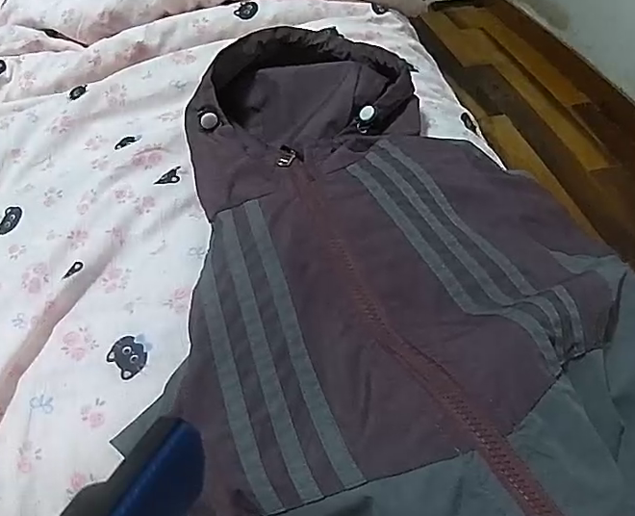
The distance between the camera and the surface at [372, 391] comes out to 10.4in.
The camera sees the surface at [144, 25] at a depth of 26.3in.
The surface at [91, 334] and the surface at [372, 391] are 9.0in apart.
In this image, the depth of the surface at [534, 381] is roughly 9.7in.
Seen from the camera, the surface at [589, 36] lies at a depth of 55.1in.
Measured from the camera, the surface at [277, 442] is 10.0in away.
